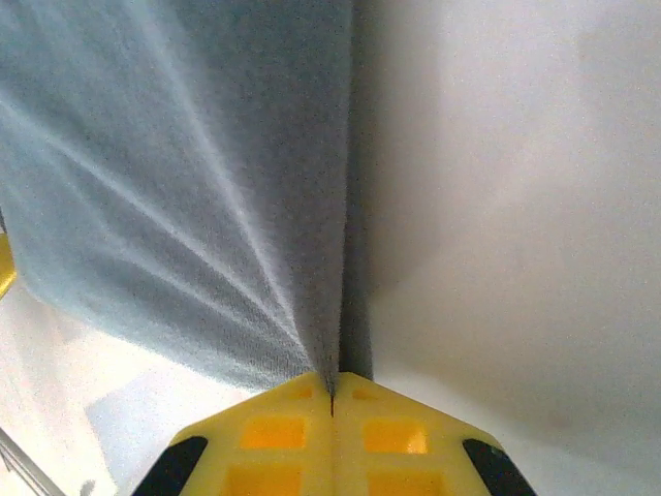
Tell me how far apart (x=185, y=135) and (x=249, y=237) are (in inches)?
1.40

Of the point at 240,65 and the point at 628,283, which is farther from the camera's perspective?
the point at 240,65

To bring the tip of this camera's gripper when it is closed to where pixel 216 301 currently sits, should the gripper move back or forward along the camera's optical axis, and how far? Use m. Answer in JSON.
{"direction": "forward", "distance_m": 0.033}

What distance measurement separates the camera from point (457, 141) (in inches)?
2.90

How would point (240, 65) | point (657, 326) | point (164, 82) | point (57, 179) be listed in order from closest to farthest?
point (657, 326)
point (240, 65)
point (164, 82)
point (57, 179)

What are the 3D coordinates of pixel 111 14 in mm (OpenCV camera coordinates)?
(-62, -66, 114)

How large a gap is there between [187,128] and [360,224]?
0.183 feet

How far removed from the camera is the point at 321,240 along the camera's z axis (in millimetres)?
93

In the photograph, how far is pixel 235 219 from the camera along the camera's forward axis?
109 millimetres

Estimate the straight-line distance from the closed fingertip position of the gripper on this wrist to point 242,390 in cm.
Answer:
5.6

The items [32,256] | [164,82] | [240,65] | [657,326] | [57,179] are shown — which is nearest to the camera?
[657,326]

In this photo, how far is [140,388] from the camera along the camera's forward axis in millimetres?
197

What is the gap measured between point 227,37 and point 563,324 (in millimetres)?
88

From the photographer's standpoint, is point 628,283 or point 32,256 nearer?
point 628,283

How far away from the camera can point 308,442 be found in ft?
0.212

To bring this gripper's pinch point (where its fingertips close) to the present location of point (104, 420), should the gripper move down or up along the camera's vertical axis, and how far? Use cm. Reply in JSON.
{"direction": "down", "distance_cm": 7.4}

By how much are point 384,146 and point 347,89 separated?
1.4 centimetres

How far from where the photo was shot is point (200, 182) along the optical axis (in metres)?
0.115

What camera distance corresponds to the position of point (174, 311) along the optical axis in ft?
0.469

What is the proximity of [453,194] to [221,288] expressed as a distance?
7.7 cm

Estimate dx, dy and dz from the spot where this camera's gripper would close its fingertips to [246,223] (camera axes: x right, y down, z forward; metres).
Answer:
(-0.022, -0.040, 0.007)

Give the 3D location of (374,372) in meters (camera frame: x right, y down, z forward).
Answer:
(0.012, 0.032, 0.104)

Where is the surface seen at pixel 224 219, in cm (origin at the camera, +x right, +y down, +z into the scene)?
(-2.9, -0.8, 11.3)

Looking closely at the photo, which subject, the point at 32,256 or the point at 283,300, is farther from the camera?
the point at 32,256

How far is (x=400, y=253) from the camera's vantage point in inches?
3.48

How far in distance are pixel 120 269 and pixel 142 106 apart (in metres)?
0.067

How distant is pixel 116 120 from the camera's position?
0.130 meters
